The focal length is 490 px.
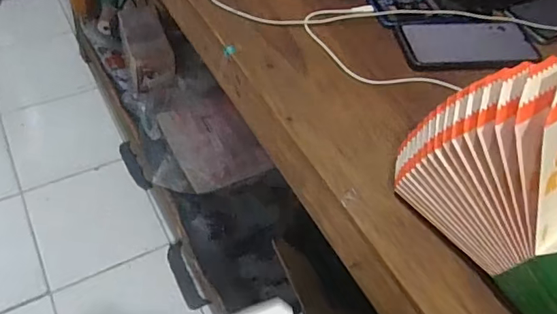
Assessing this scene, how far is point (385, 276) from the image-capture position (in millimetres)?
452

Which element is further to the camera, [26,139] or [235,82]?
[26,139]

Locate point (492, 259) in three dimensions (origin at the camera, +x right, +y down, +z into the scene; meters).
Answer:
(0.173, 0.083, 0.419)

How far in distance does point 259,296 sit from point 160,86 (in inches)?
22.21

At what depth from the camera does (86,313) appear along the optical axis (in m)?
1.165

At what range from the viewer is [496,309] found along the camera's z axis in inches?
16.77

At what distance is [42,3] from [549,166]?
1.890m

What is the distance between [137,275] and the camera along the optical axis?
4.032 ft

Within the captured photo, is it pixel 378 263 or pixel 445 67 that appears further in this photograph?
pixel 445 67

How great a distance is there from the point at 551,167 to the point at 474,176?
0.185ft

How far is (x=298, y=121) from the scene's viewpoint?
0.523 metres

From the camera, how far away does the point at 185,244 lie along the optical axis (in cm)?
116.6

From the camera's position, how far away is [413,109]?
54.4cm

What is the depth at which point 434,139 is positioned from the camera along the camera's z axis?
1.390ft

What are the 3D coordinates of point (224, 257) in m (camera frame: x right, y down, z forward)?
(-0.128, 0.233, 1.162)

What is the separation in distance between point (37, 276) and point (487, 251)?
1.087 m

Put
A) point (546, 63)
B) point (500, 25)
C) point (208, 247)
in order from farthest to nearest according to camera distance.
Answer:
point (208, 247), point (500, 25), point (546, 63)

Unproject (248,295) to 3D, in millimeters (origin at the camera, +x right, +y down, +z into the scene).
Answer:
(-70, 315, 1151)

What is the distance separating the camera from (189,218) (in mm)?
1166

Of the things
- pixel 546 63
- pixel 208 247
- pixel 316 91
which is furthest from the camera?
pixel 208 247

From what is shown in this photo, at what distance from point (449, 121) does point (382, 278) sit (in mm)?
152

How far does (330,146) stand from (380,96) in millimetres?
93

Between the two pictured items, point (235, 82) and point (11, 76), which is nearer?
point (235, 82)
